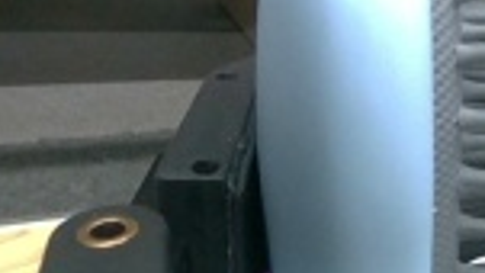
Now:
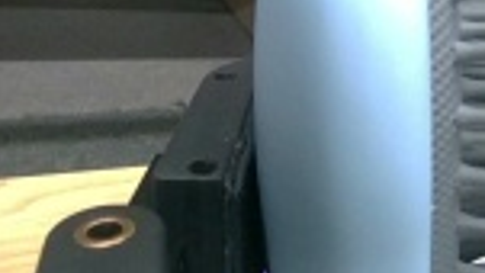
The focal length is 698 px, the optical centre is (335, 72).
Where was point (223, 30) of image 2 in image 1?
[232, 49]
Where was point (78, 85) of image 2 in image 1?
[92, 107]
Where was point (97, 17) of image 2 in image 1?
[110, 39]
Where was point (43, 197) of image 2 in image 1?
hidden
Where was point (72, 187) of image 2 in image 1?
hidden
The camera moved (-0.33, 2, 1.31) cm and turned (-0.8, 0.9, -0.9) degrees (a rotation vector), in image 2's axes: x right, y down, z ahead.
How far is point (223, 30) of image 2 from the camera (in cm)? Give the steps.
In image 1: (232, 49)
Lens distortion: small
Corrected for the turn = (232, 49) rotated by (0.8, -0.9, 0.9) degrees = (221, 37)
Shift in y = 37 − 30 = 7 px, too small to triangulate
Depth ≈ 184.5 cm
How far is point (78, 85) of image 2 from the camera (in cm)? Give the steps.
In image 1: (92, 107)
Lens distortion: small
Corrected for the turn = (92, 107) rotated by (0.8, -0.9, 0.9) degrees = (79, 93)
Shift in y = 93 − 85 = 8 px, too small to triangulate
Depth ≈ 145.7 cm
